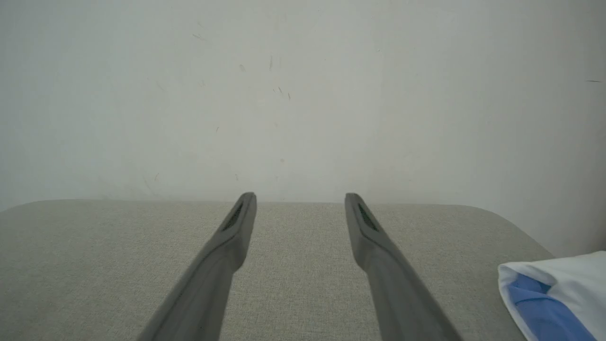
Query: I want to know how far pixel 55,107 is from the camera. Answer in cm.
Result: It's about 58 centimeters away.
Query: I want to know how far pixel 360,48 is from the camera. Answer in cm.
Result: It's about 46 centimeters away.
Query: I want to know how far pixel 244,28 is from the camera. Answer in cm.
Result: It's about 46 centimeters away.
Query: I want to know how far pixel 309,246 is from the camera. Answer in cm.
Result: It's about 33 centimeters away.
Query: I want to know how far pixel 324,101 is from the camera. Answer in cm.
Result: It's about 51 centimeters away.
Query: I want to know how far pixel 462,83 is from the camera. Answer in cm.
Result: It's about 47 centimeters away.
